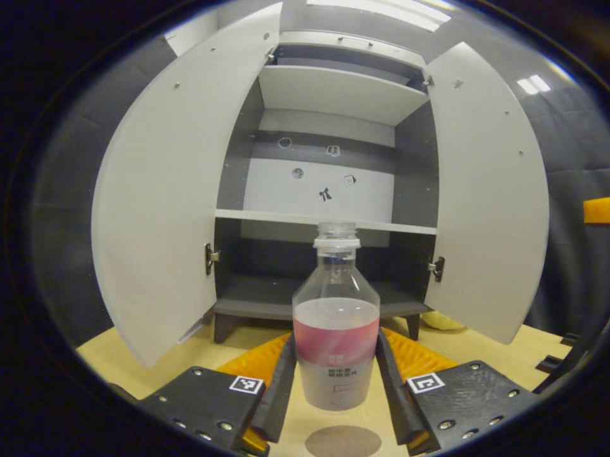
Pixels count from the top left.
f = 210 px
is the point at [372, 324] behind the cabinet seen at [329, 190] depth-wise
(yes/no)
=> no
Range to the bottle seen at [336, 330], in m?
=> ~0.103 m
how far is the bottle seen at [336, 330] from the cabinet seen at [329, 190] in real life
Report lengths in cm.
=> ~53.6 cm
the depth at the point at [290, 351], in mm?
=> ~116 mm
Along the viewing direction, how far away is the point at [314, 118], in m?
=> ~0.579 m
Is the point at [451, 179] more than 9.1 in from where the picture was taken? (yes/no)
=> yes
